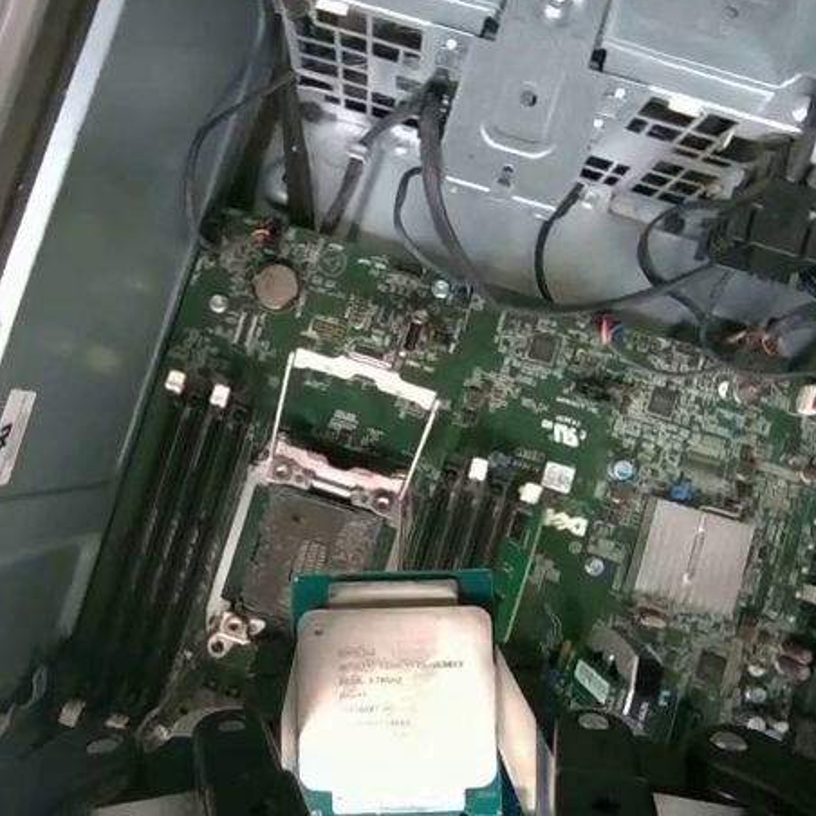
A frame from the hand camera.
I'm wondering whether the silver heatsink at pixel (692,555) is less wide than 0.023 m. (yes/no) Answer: No.
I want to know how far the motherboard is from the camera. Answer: About 0.322 m.
